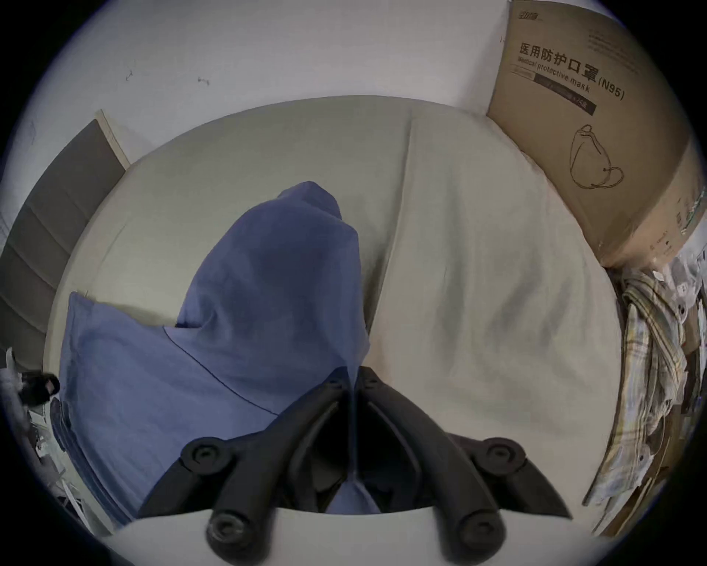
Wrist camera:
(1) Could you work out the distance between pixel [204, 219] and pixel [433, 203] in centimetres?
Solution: 27.1 centimeters.
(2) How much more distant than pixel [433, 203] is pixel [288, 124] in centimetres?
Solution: 12.8 centimeters.
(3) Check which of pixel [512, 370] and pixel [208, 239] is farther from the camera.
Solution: Pixel [208, 239].
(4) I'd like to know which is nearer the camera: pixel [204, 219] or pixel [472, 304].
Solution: Pixel [472, 304].
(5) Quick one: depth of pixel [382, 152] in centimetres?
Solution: 25.9 centimeters.
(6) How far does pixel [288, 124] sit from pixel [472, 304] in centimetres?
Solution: 45.1 centimeters.
